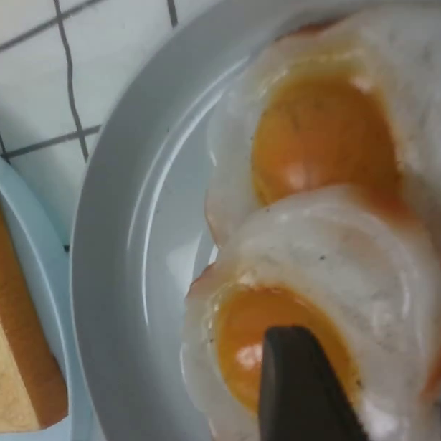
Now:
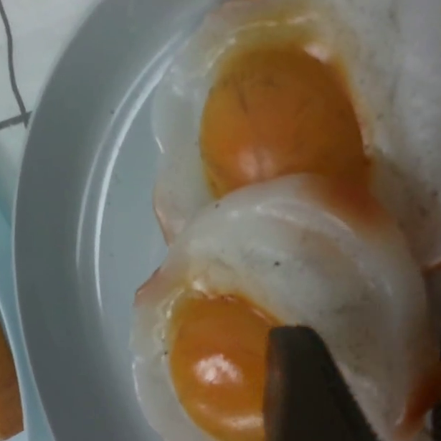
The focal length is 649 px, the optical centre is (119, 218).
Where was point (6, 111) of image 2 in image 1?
[61, 128]
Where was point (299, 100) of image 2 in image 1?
[344, 123]
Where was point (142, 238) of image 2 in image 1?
[188, 241]
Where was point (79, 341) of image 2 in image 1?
[123, 335]
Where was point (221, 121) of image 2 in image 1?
[273, 139]
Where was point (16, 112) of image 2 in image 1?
[72, 129]
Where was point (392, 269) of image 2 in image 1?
[422, 260]
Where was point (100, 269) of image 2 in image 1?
[146, 270]
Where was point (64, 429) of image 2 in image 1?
[107, 414]
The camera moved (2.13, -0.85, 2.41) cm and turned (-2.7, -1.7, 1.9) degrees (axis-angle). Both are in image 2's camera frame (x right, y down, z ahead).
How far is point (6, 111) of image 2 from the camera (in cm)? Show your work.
Same point in image 1: (61, 128)
Lens distortion: small
With the camera's turn undone = (61, 128) rotated by (2.7, 1.7, -1.9) degrees = (77, 99)
Shift in x = 77 - 6 = 71 px
Pixels from centre = 77 - 119 = -42 px
Depth = (focal length · move right - pixels from centre · move ahead) / shift = (649 · 2.13 - (-42) · 2.41) / 71 = (1382.37 - (-101.22)) / 71 = 1483.59 / 71 = 20.9 cm
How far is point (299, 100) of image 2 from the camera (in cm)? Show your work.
Same point in image 1: (344, 123)
Lens distortion: small
With the camera's turn undone = (344, 123) rotated by (2.7, 1.7, -1.9) degrees = (364, 82)
Shift in x = 364 - 299 = 65 px
Pixels from centre = 364 - 119 = 245 px
Depth = (focal length · move right - pixels from centre · move ahead) / shift = (649 · 2.13 - 245 · 2.41) / 65 = (1382.37 - 590.45) / 65 = 791.92 / 65 = 12.2 cm
